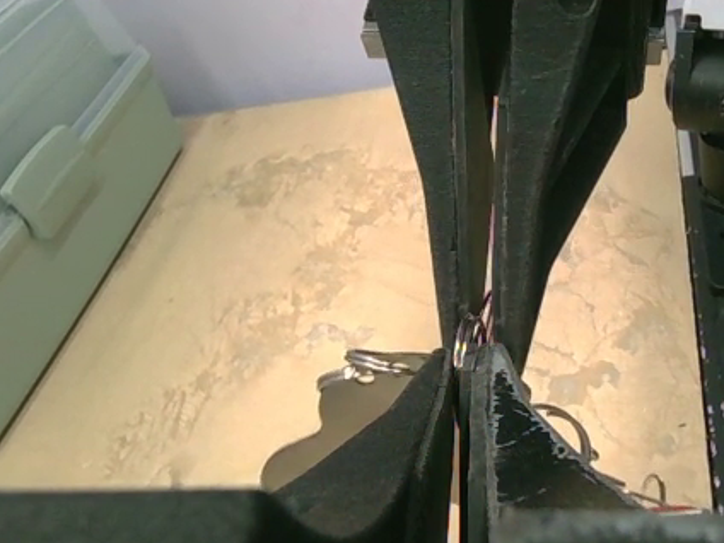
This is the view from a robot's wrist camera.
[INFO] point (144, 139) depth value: 78.8 cm
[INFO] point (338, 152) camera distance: 75.3 cm
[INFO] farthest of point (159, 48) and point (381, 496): point (159, 48)
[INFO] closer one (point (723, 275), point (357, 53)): point (723, 275)
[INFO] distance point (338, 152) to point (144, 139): 19.6 cm
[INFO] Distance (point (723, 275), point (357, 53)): 52.4 cm
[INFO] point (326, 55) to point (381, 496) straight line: 83.5 cm
